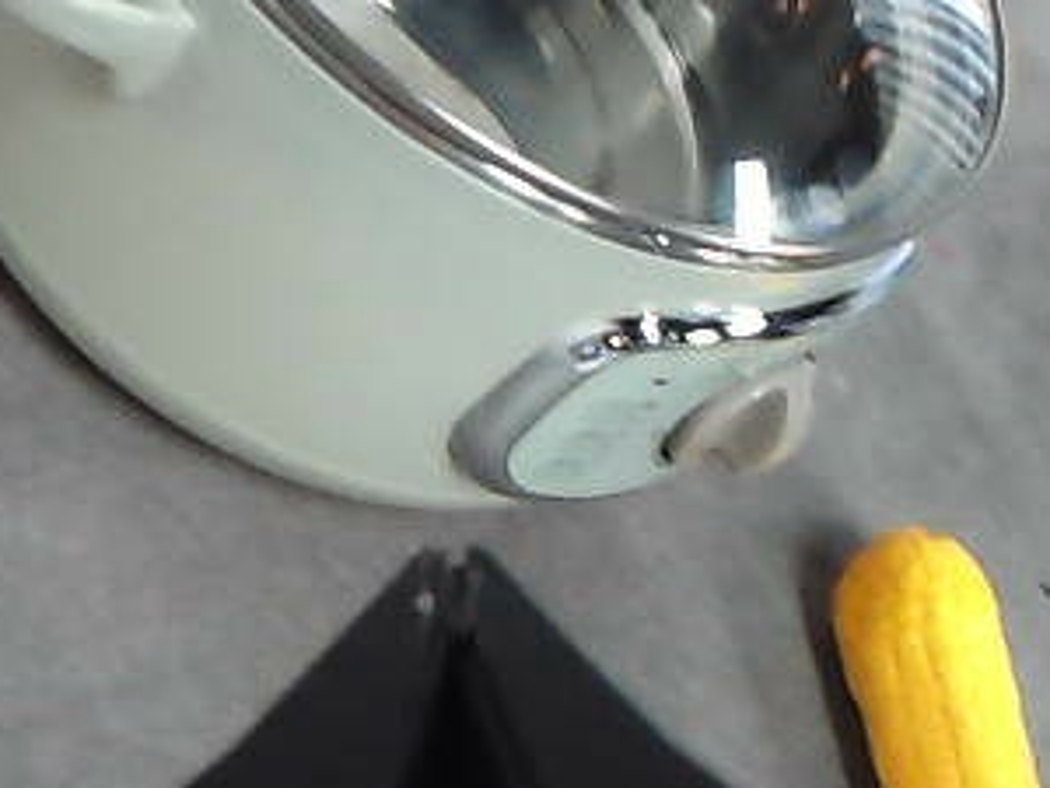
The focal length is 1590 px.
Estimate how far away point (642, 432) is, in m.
0.345
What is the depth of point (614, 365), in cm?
31.7
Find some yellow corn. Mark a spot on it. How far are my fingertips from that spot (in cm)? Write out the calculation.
Where the fingertips would meet: at (448, 603), depth ≈ 13.3 cm
Yellow corn: at (918, 611), depth ≈ 43.0 cm
Forward = object depth − fingertip depth = 43.0 − 13.3 = 29.7 cm
Right of the fingertips ≈ 12.7 cm
Down from the fingertips ≈ 6.2 cm
Distance = √(forward² + right² + down²) = √(29.7² + 12.7² + 6.2²) = 32.9 cm
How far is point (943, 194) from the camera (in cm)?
35.2
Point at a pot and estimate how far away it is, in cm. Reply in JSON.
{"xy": [460, 19], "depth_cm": 48.0}
